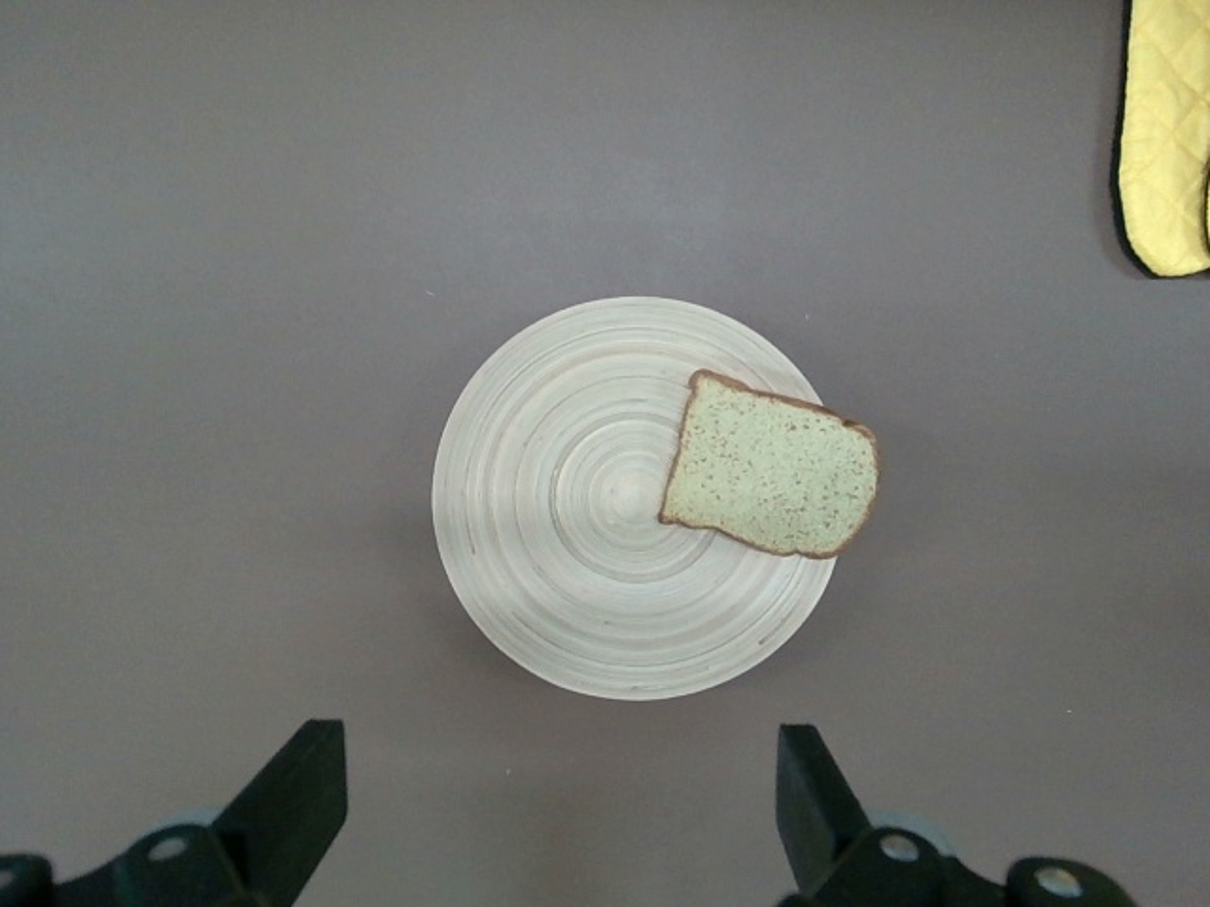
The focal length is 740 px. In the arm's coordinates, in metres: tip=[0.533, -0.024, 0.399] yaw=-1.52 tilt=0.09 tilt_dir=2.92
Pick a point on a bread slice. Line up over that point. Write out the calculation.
Bread slice: at (776, 473)
Where the gripper would land: (609, 453)
Offset right in the picture ≈ 0.118 m
Offset up in the picture ≈ -0.009 m
Picture right, in the arm's axes = (cos(yaw), sin(yaw)) = (cos(-1.52), sin(-1.52)) = (0.051, -0.999)
Picture up, in the arm's axes = (-sin(yaw), cos(yaw)) = (0.999, 0.051)
Move = offset right × picture right + offset up × picture up = 0.118 × (0.051, -0.999) + (-0.009) × (0.999, 0.051) = (-0.003, -0.118) m
Target = tip + move = (0.533, -0.024) + (-0.003, -0.118) = (0.530, -0.142) m
Length of the move = √((-0.003)² + (-0.118)²) = 0.118 m
Lined up already (within 0.02 m)? 0.118 ≥ 0.02, so no
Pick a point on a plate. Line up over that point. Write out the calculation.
Plate: at (615, 603)
Where the gripper would land: (609, 453)
Offset right in the picture ≈ 0.002 m
Offset up in the picture ≈ -0.115 m
Picture right, in the arm's axes = (cos(yaw), sin(yaw)) = (cos(-1.52), sin(-1.52)) = (0.051, -0.999)
Picture up, in the arm's axes = (-sin(yaw), cos(yaw)) = (0.999, 0.051)
Move = offset right × picture right + offset up × picture up = 0.002 × (0.051, -0.999) + (-0.115) × (0.999, 0.051) = (-0.115, -0.008) m
Target = tip + move = (0.533, -0.024) + (-0.115, -0.008) = (0.418, -0.032) m
Length of the move = √((-0.115)² + (-0.008)²) = 0.115 m
Lined up already (within 0.02 m)? 0.115 ≥ 0.02, so no
